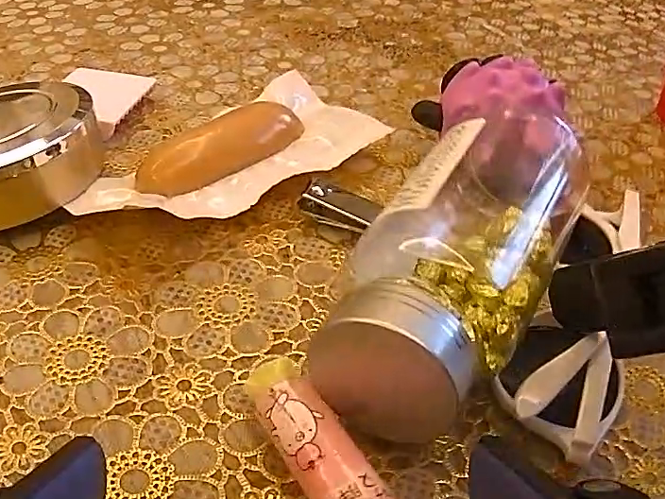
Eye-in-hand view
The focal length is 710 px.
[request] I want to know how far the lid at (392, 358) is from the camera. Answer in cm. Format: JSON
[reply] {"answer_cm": 15.5}
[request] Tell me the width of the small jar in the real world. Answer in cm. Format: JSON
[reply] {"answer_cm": 4.7}
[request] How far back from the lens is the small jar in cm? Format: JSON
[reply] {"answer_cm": 16.4}
